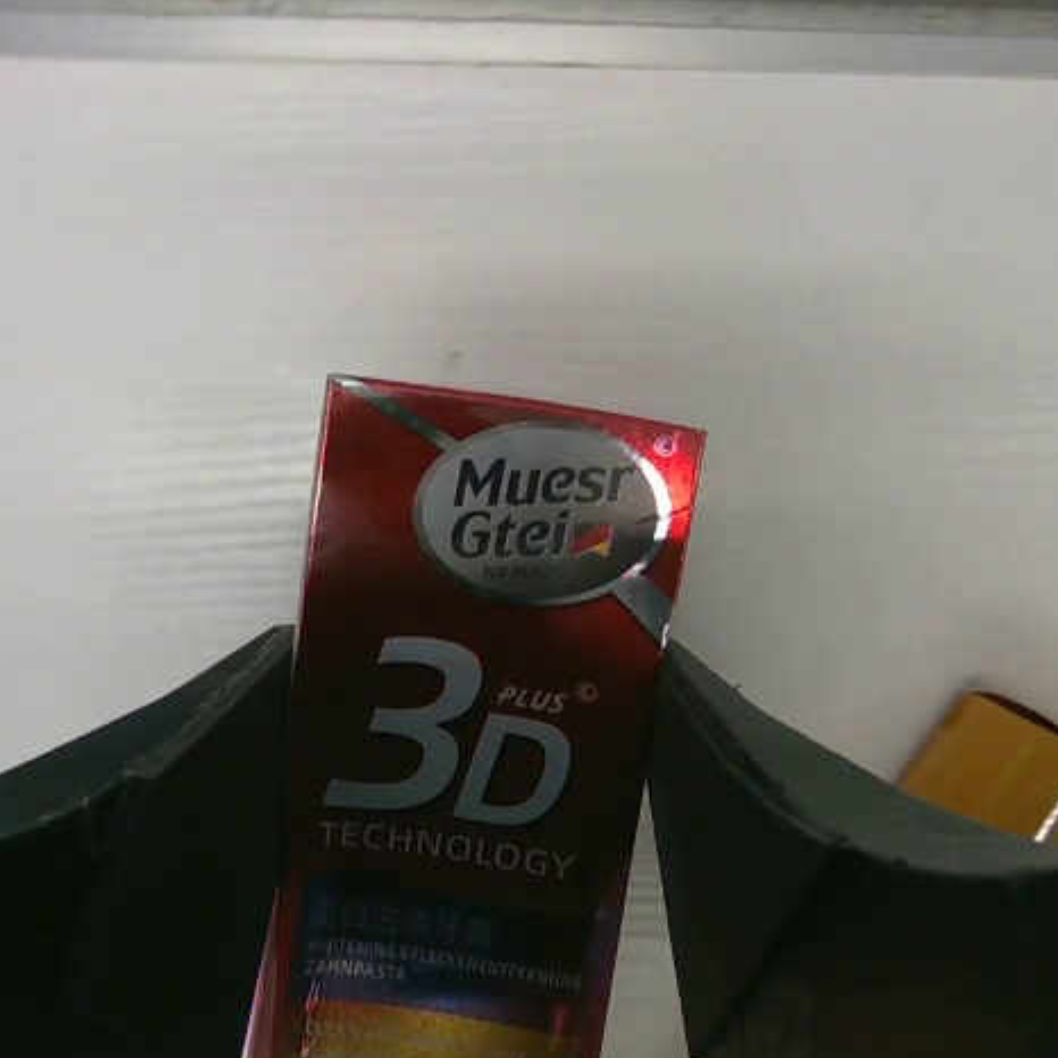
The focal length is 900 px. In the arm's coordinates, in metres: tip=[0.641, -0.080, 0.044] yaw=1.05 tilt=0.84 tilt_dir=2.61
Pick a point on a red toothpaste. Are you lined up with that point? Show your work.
Red toothpaste: at (496, 552)
Where the gripper would land if lowered vertically: (474, 655)
Error right in the picture ≈ 0.003 m
Error up in the picture ≈ 0.018 m
Picture right, in the arm's axes = (cos(yaw), sin(yaw)) = (cos(1.05), sin(1.05)) = (0.498, 0.867)
Picture up, in the arm's axes = (-sin(yaw), cos(yaw)) = (-0.867, 0.498)
Move = error right × picture right + error up × picture up = 0.003 × (0.498, 0.867) + 0.018 × (-0.867, 0.498) = (-0.014, 0.012) m
New position = tip + move = (0.641, -0.080) + (-0.014, 0.012) = (0.627, -0.068) m
Length of the move = √((-0.014)² + 0.012²) = 0.018 m
Lined up (within 0.02 m)? 0.018 < 0.02, so yes
